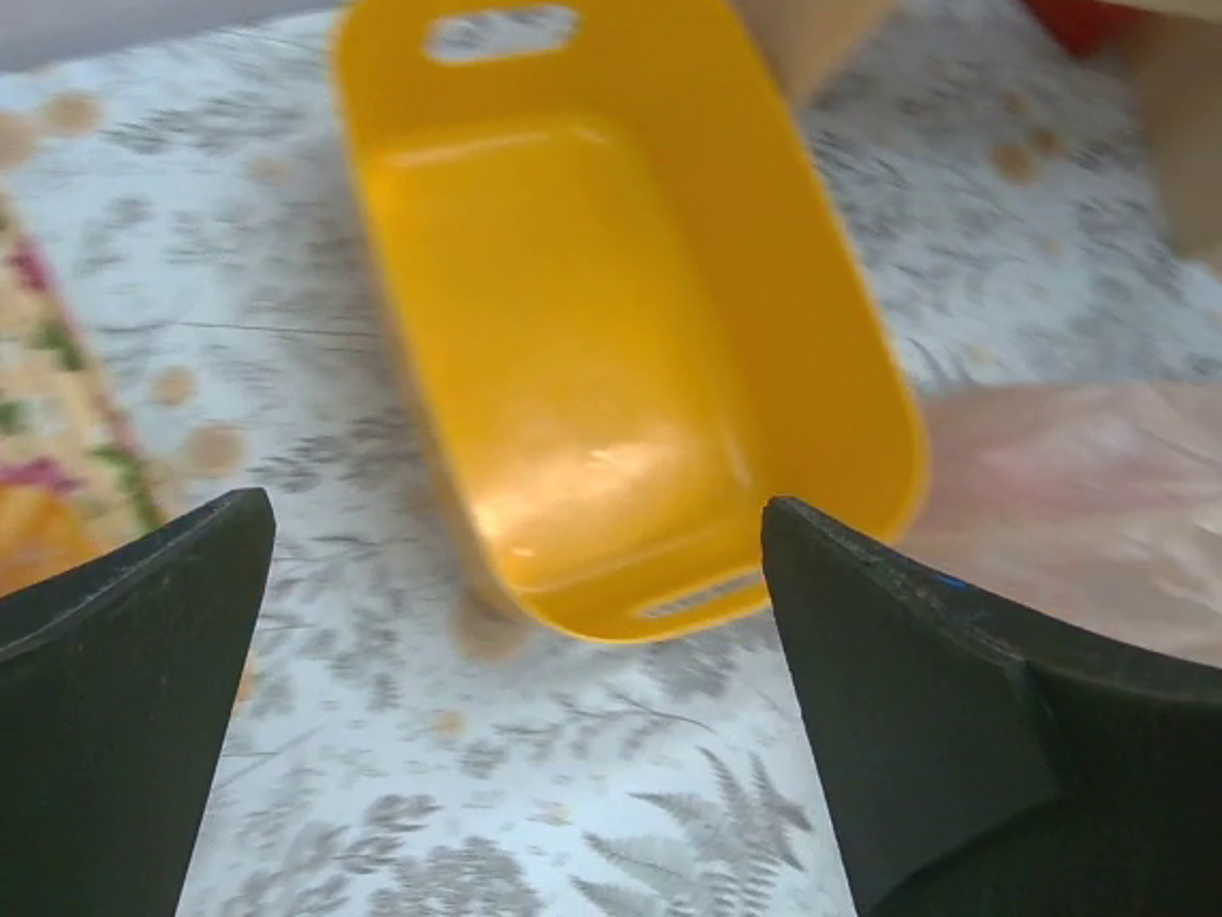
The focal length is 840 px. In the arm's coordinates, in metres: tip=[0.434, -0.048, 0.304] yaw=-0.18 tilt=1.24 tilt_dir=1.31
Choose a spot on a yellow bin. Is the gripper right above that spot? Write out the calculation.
Yellow bin: pixel (639, 330)
Spot straight below the gripper: (396, 644)
Gap right in the picture ≈ 0.128 m
Gap up in the picture ≈ 0.175 m
Picture right, in the arm's axes = (cos(yaw), sin(yaw)) = (cos(-0.18), sin(-0.18)) = (0.984, -0.179)
Picture up, in the arm's axes = (-sin(yaw), cos(yaw)) = (0.179, 0.984)
Move = gap right × picture right + gap up × picture up = 0.128 × (0.984, -0.179) + 0.175 × (0.179, 0.984) = (0.157, 0.149) m
Goal = tip + move = (0.434, -0.048) + (0.157, 0.149) = (0.591, 0.101) m
Distance to move = √(0.157² + 0.149²) = 0.216 m
Lined up (within 0.02 m)? 0.216 ≥ 0.02, so no
